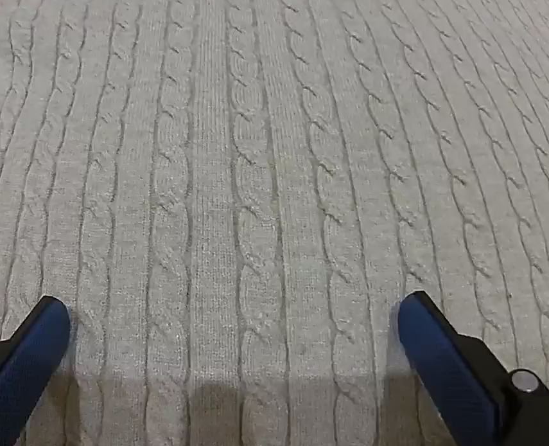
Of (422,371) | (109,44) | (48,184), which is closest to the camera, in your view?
(422,371)

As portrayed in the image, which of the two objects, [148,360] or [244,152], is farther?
[244,152]

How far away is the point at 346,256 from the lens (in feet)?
0.400

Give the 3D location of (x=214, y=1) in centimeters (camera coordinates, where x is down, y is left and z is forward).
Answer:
(-10.7, 2.7, 17.0)

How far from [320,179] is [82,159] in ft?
0.275

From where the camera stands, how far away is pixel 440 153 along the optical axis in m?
0.143

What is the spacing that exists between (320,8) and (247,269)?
0.136 meters

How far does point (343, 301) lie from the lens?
11.6cm

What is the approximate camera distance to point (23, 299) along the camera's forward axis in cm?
10.4

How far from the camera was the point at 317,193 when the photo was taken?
0.426 feet

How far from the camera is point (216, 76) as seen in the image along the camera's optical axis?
148mm

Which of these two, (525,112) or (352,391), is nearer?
(352,391)

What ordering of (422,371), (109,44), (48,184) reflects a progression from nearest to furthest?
(422,371), (48,184), (109,44)

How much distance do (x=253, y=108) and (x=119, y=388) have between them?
0.106 metres

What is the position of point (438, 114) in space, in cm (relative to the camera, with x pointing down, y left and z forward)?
(-4.4, -7.0, 15.2)

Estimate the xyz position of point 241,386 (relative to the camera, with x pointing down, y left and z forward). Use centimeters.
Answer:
(4.5, 0.8, 10.3)

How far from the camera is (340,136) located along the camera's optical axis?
140 millimetres

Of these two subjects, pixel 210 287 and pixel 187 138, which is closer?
pixel 210 287

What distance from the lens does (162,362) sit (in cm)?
10.3

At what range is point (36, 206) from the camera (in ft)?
0.386

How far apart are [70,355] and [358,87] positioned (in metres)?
0.143

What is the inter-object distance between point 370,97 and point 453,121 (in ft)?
0.124

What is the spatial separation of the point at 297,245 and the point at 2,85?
145mm
